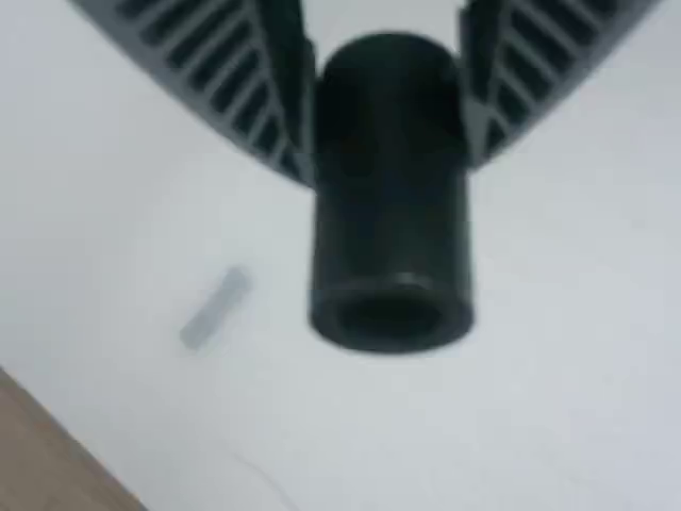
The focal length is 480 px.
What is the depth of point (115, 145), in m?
0.242
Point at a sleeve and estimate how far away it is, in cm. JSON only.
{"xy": [387, 233], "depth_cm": 8.8}
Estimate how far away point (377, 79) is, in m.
0.102
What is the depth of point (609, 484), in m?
0.298
